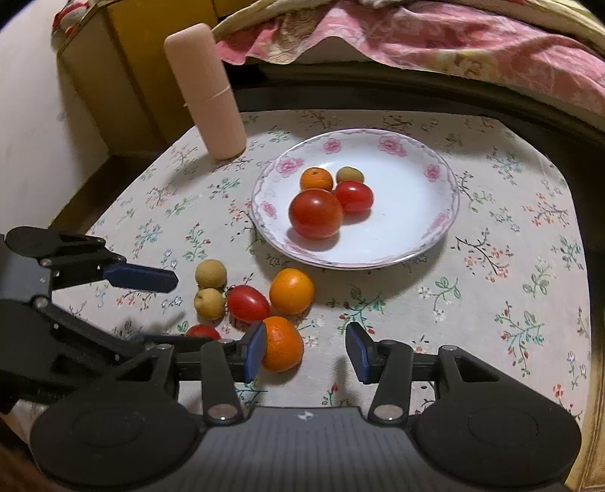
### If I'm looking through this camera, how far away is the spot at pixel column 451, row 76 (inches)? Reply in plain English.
9.7 in or so.

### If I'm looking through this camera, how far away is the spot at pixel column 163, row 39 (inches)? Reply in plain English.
19.5 in or so.

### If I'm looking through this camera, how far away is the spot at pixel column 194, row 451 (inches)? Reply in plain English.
1.7 in or so.

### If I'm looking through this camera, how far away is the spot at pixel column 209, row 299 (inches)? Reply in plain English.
8.1 in or so.

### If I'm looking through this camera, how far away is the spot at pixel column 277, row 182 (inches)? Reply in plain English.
10.5 in or so.

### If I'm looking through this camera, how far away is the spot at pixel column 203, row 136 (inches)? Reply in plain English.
12.7 in or so.

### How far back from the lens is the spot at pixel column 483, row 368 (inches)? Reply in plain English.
That's 2.7 in.

